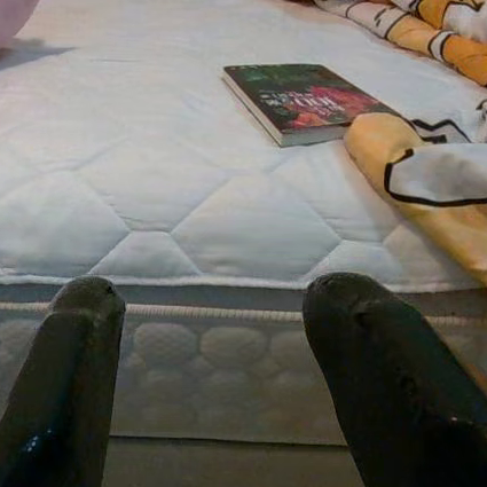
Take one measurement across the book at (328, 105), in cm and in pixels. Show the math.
Real size: about 15.9 cm
Opposite edges: (245, 105), (385, 105)
Size in the image = 385 - 245 = 140 px
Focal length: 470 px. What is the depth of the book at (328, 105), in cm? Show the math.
Distance from the camera = focal length * real size / size in the image = 470 * 15.9 / 140 = 53.4 cm
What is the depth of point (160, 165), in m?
0.47
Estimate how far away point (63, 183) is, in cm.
46.0
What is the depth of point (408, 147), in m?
0.43
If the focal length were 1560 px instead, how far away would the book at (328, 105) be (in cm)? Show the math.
Distance from the camera = focal length * real size / size in the image = 1560 * 15.9 / 140 = 177.2 cm
